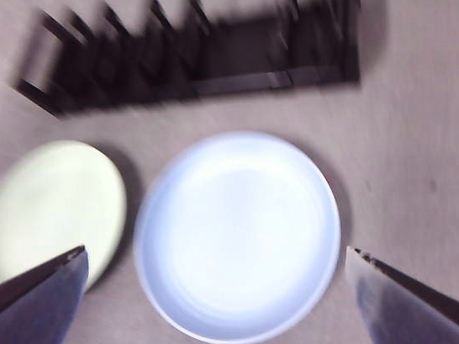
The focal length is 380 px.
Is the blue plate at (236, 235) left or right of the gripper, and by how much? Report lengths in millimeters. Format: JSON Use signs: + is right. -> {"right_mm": 11}
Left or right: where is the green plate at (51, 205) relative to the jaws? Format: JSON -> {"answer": "left"}
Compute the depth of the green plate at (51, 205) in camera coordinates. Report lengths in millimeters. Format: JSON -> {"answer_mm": 476}
